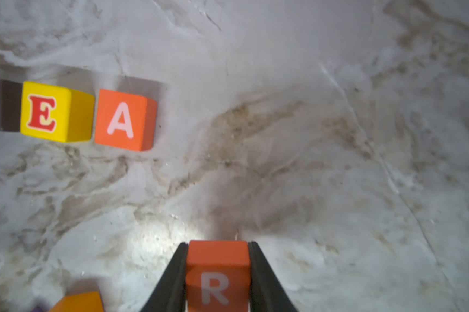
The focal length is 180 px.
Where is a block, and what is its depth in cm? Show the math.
Location: (56, 108)
Endpoints: (51, 140), (61, 87)
Span in pixels = sqrt((61 - 51)**2 + (140 - 87)**2) = 54 px
Physical span ~ 2.9 cm
Depth = focal length * physical span / span in pixels = 180 * 2.9 / 54 = 9.7 cm
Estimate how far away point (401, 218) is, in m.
0.111
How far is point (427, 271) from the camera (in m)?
0.112
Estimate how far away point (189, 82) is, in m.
0.115
